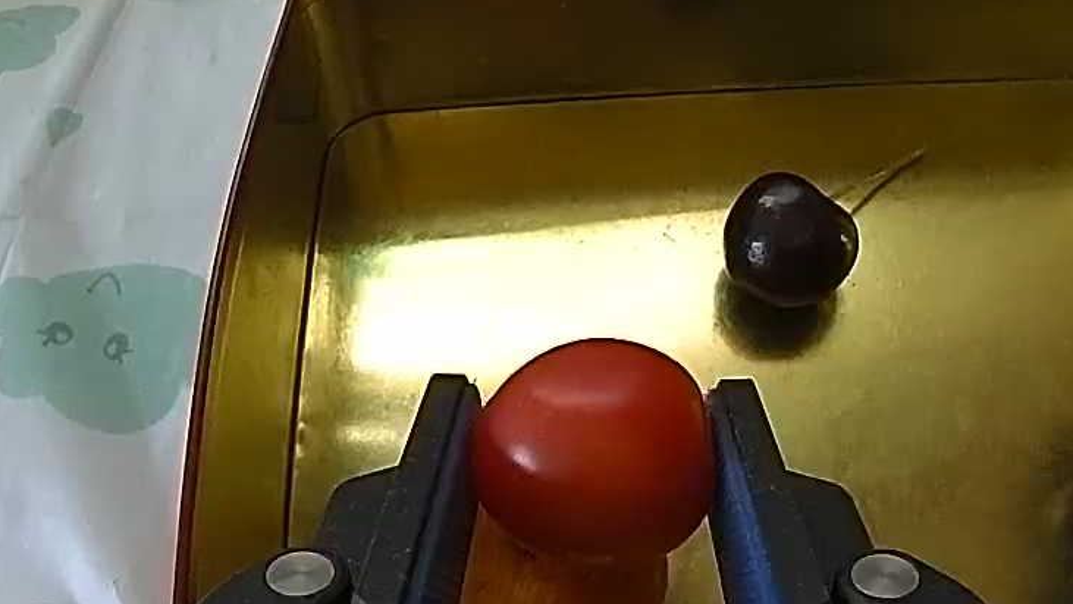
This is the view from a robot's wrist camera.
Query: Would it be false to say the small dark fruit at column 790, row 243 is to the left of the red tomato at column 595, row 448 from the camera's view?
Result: yes
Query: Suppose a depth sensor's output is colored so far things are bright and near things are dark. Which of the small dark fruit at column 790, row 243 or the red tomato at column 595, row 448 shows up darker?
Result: the red tomato
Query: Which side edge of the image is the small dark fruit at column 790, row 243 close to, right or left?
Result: right
